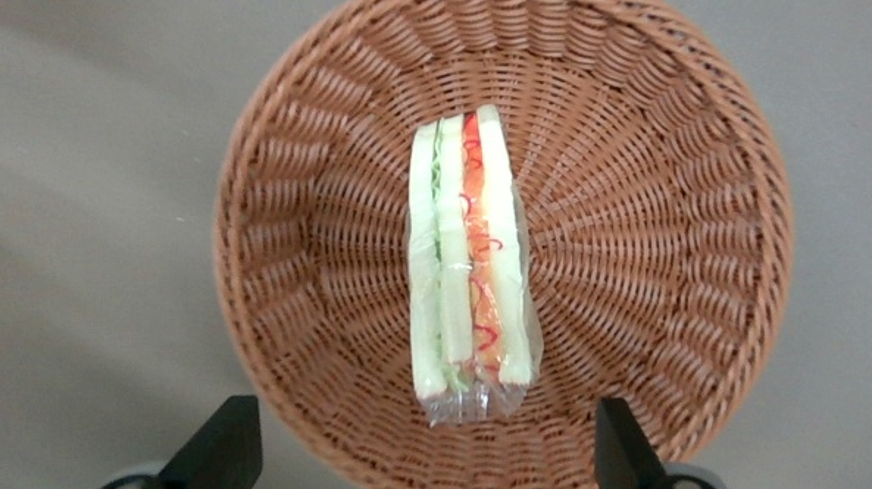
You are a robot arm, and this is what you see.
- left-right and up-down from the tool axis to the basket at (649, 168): Right by 11.1 centimeters, then up by 5.7 centimeters.
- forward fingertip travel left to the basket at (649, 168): 16.6 centimeters.
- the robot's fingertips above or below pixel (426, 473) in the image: Above.
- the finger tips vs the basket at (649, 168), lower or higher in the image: Lower.
